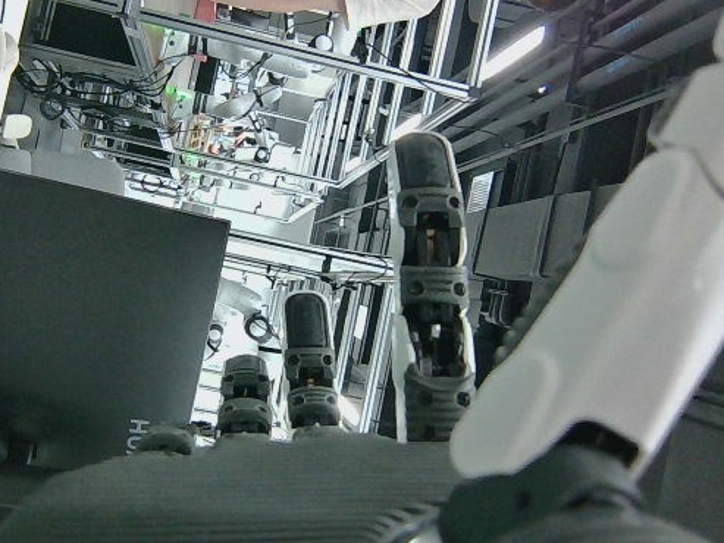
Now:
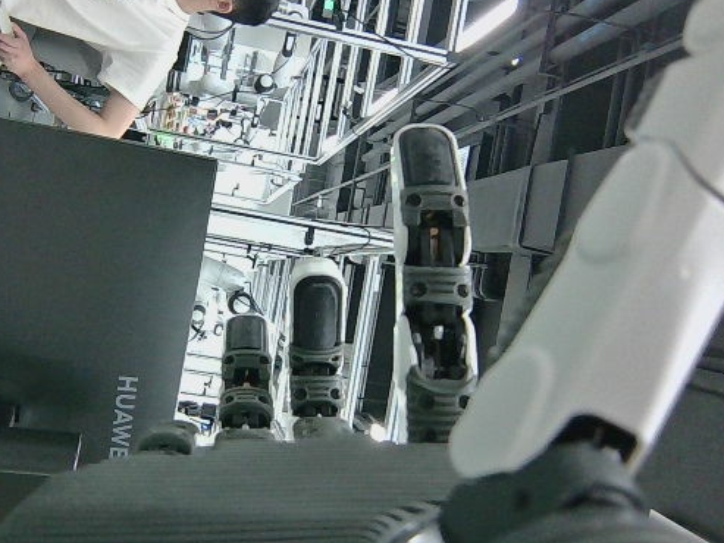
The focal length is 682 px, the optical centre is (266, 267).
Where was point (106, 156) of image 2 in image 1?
[127, 213]
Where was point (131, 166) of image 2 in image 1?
[150, 222]
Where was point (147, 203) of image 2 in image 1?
[163, 258]
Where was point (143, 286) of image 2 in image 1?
[156, 335]
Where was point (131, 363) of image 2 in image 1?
[143, 406]
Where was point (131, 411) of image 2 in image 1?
hidden
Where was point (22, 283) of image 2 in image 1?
[44, 329]
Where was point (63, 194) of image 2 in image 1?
[85, 248]
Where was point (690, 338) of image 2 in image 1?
on the gripper
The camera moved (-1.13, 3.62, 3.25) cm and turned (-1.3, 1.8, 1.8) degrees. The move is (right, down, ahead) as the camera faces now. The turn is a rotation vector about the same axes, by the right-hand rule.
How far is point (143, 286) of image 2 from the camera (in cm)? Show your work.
Match in image 1: (156, 335)
Lens distortion: small
With the camera's turn undone = (156, 335) rotated by (1.3, -1.8, -1.8) degrees = (136, 324)
Parallax in y = 324 − 286 = 38 px
Pixels from centre = 324 − 267 = 57 px
Depth = (focal length × move down − pixels from centre × move ahead) / parallax = (682 × 3.62 − 57 × 3.25) / 38 = (2468.84 − 185.25) / 38 = 2283.59 / 38 = 60.1 cm
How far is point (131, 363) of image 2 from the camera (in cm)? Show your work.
Match in image 1: (143, 406)
Lens distortion: small
With the camera's turn undone = (143, 406) rotated by (1.3, -1.8, -1.8) degrees = (126, 395)
Parallax in y = 395 − 363 = 32 px
Pixels from centre = 395 − 267 = 128 px
Depth = (focal length × move down − pixels from centre × move ahead) / parallax = (682 × 3.62 − 128 × 3.25) / 32 = (2468.84 − 416) / 32 = 2052.84 / 32 = 64.2 cm
